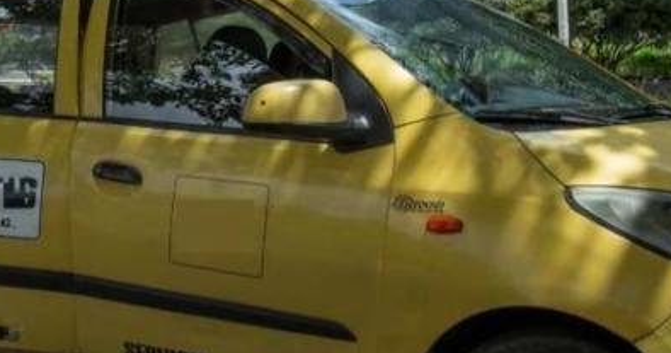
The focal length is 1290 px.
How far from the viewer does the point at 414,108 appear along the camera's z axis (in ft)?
12.8

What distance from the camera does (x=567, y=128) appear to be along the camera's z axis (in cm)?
396

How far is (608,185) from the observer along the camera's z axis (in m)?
3.60

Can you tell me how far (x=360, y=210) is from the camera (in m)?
3.86

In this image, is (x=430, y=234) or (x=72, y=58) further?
(x=72, y=58)

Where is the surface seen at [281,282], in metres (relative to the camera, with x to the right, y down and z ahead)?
(-0.17, 0.33, 3.99)

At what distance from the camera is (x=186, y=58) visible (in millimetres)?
4495

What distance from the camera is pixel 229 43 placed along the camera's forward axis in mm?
4419

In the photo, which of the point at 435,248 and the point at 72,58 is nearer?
the point at 435,248

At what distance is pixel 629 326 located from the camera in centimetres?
344

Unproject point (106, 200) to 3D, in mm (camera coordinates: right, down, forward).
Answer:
(-789, 82, 4392)

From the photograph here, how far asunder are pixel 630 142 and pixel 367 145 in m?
0.78

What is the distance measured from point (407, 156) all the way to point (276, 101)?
0.42 meters

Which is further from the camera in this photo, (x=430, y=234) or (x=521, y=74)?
(x=521, y=74)

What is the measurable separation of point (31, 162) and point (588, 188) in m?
2.07

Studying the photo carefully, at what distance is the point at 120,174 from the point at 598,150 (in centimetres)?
161

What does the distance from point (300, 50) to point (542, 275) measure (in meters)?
1.17

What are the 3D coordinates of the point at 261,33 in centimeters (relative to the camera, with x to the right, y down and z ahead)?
(-25, -48, 435)

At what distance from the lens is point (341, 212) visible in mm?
3889

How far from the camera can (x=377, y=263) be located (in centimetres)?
383

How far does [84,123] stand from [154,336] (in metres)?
0.82
